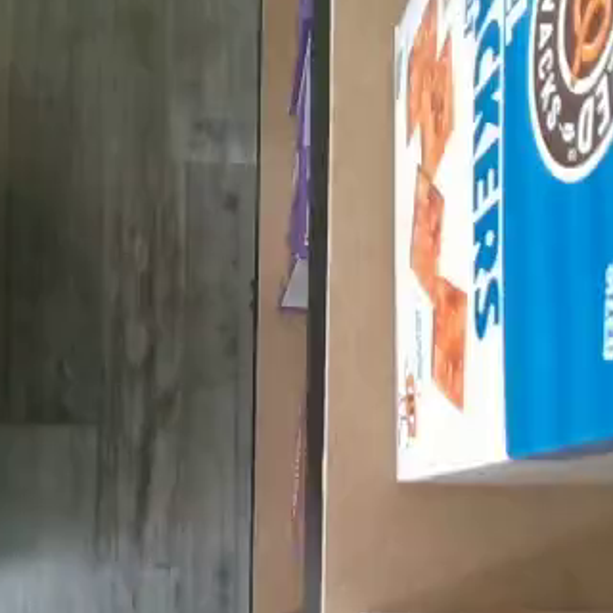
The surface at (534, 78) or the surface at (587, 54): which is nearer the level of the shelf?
The surface at (534, 78).
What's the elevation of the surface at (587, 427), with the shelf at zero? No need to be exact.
180 millimeters.
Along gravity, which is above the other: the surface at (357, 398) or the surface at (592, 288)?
The surface at (592, 288).
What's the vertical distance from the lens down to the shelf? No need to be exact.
341 millimeters.
